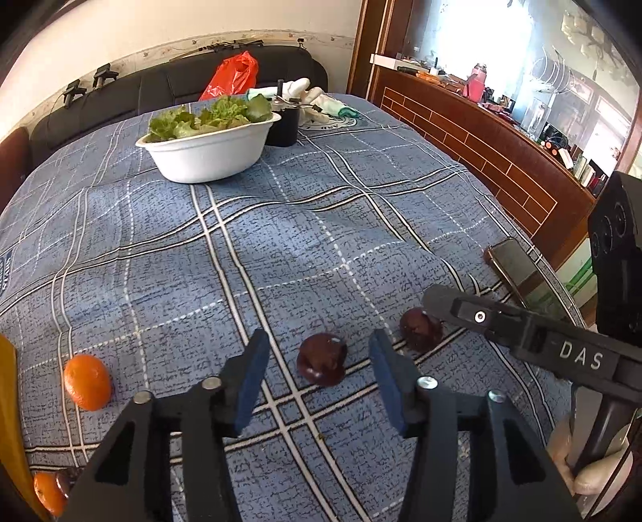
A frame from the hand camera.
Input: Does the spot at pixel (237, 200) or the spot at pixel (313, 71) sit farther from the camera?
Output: The spot at pixel (313, 71), by depth.
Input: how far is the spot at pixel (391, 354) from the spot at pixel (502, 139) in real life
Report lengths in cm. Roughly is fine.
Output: Estimated: 89 centimeters.
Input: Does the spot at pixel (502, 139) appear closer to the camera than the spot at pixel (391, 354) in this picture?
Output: No.
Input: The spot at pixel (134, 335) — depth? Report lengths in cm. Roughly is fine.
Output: Somewhere near 13 centimeters.
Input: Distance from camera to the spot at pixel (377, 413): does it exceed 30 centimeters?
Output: No.
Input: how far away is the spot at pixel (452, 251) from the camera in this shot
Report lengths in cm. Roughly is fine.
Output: I'd say 20 centimeters.
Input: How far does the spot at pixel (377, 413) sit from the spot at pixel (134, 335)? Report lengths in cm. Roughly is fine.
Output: It comes to 16 centimeters.
